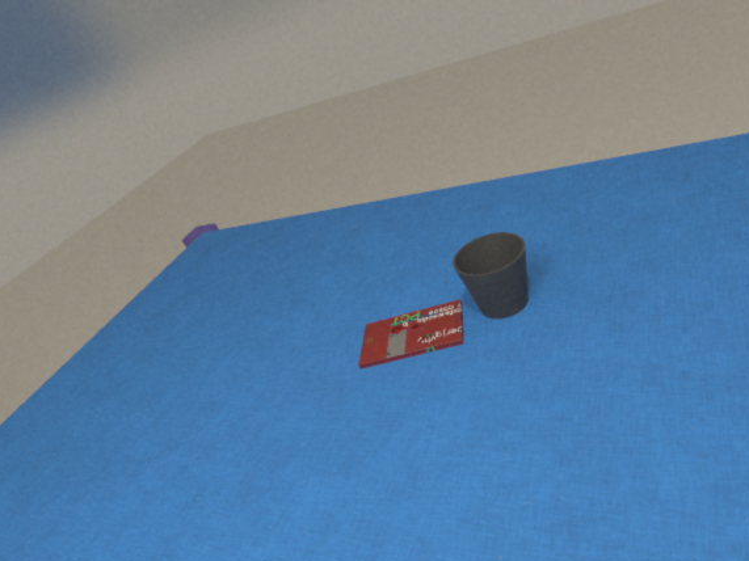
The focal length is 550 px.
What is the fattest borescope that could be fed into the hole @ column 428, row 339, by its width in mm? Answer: 20 millimeters
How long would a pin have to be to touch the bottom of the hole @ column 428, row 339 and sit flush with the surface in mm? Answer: 3 millimeters
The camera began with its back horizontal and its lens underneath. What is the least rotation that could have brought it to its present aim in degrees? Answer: 61 deg
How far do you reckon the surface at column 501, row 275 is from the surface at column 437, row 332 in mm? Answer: 115 millimeters
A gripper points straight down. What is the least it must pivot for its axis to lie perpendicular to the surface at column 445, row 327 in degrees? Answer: 0 deg
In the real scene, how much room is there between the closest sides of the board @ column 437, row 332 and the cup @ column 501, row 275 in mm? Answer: 22 millimeters
